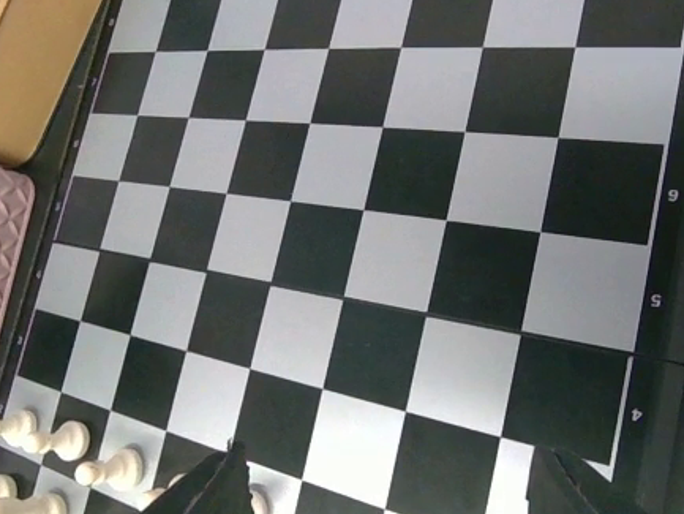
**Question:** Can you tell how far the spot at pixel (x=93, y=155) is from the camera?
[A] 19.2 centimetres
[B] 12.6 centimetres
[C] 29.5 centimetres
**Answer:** C

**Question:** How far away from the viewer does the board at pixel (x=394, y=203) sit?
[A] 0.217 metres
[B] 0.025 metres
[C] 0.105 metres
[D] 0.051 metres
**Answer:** A

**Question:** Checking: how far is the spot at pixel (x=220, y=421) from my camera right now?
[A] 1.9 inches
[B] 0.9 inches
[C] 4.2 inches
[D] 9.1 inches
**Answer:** D

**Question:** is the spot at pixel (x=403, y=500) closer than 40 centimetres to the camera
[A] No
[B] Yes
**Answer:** B

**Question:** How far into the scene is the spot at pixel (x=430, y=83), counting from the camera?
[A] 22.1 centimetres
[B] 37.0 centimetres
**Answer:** A

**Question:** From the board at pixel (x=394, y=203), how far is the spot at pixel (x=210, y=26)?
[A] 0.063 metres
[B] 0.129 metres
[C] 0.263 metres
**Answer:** B

